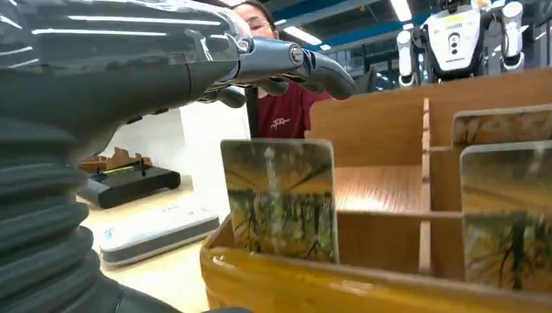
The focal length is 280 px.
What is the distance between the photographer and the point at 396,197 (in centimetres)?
18.6

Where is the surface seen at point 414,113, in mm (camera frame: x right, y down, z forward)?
(99, -33, 205)

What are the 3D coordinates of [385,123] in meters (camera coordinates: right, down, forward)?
(0.081, -0.027, 0.215)

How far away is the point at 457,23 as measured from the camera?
143.8 centimetres

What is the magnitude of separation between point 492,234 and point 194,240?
11.05 inches

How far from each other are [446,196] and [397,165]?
7.8 cm

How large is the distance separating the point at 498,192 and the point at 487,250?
0.070ft

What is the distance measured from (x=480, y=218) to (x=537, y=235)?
0.014m

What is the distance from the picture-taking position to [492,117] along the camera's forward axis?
0.380 ft

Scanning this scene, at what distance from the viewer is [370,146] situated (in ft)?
0.735

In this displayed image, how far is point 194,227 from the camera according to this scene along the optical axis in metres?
0.305

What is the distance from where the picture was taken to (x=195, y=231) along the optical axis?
0.305 meters

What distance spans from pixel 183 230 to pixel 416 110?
250mm

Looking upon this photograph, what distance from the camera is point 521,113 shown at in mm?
112

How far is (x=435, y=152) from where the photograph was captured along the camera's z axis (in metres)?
0.141

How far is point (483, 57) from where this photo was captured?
1498mm

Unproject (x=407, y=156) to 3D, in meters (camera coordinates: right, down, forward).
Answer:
(0.098, -0.001, 0.213)

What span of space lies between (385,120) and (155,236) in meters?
0.243
